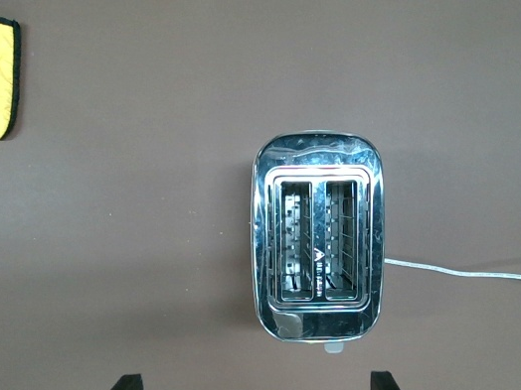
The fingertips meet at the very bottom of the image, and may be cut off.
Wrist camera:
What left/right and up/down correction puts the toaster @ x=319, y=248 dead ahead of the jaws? 2 in right, then 1 in up
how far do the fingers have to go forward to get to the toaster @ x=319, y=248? 11 in
